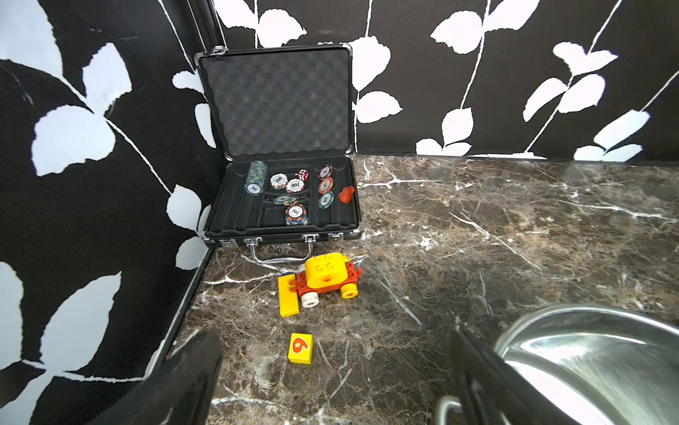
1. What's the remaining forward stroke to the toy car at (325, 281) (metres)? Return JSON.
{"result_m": 0.21}
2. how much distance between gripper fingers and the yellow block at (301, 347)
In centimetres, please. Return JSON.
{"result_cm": 26}
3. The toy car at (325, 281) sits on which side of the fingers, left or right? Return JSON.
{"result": "left"}
